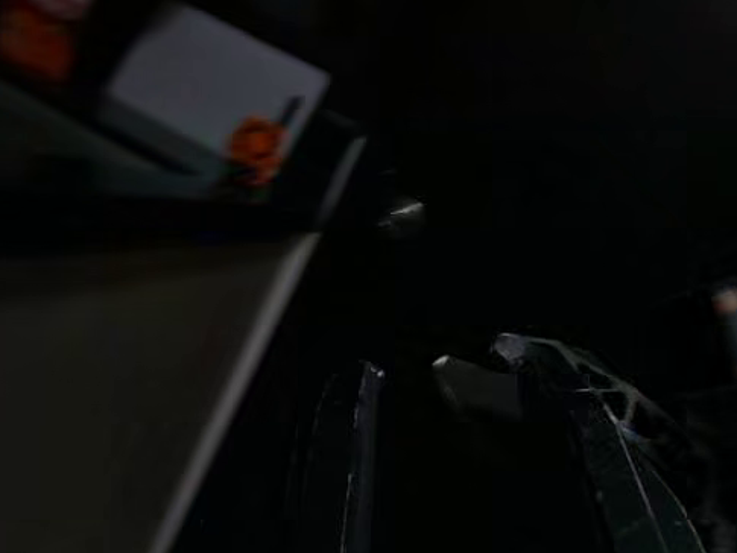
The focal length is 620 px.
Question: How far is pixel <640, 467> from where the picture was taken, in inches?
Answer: About 2.9 in

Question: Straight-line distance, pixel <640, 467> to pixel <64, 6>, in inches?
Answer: About 39.6 in

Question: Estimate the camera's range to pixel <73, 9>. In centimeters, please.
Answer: About 88.7 cm

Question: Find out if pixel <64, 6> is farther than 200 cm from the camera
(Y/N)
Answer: N

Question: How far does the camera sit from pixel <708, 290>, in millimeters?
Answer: About 218 mm

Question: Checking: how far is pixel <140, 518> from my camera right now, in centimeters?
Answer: About 99.0 cm

